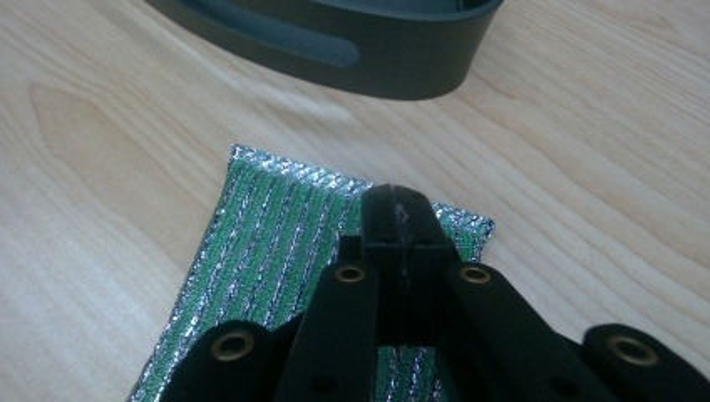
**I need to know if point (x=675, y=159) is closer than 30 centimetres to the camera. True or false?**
true

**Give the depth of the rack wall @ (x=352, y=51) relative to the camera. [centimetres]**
The depth is 13.8 centimetres.

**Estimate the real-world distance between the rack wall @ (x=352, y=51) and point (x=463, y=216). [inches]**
Around 2.9 inches, point to point.

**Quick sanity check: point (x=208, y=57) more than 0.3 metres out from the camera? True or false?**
false

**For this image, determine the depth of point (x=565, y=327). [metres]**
Somewhere near 0.123 metres.

